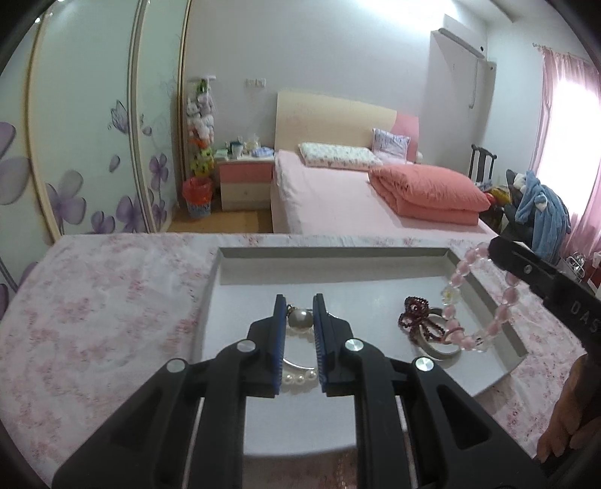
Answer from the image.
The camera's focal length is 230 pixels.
<question>How far does the bed at (331, 196) lie from the point of view of this shot?</question>
<answer>About 1.3 m</answer>
<question>How far does the folded coral quilt at (432, 194) lie from the point of view of this shot?</question>
<answer>About 1.1 m</answer>
<question>How far does the pink nightstand at (246, 181) lie from the point of view of this shot?</question>
<answer>About 1.8 m</answer>
<question>How far does the point at (188, 80) lie from the point of view of this shot?</question>
<answer>About 1.4 m</answer>
<question>How far does the grey tray at (331, 253) lie from the point of view of this shot?</question>
<answer>About 0.3 m</answer>
